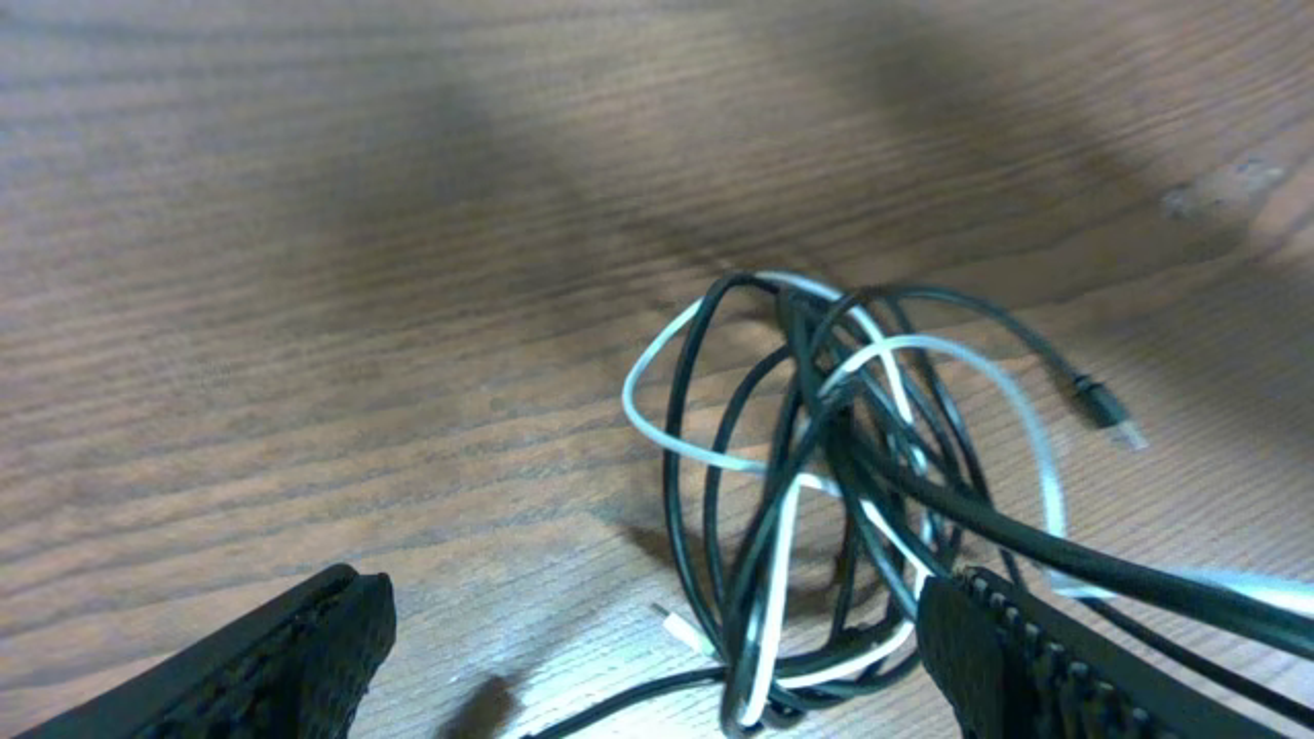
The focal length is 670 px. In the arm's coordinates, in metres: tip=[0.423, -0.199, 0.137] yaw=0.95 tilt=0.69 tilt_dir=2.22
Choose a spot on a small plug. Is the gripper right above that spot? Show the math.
Small plug: pixel (1097, 401)
Where the gripper would land: (561, 545)
Offset right in the image ~ 0.232 m
Offset up in the image ~ 0.060 m
Image right, in the arm's axes = (cos(yaw), sin(yaw)) = (cos(0.95), sin(0.95)) = (0.582, 0.813)
Image up, in the arm's axes = (-sin(yaw), cos(yaw)) = (-0.813, 0.582)
Move = offset right * image right + offset up * image up = 0.232 * (0.582, 0.813) + 0.060 * (-0.813, 0.582) = (0.086, 0.224) m
Target = tip + move = (0.423, -0.199) + (0.086, 0.224) = (0.509, 0.025) m
Distance to move = sqrt(0.086**2 + 0.224**2) = 0.240 m
Lined up (within 0.02 m)? 0.240 >= 0.02, so no
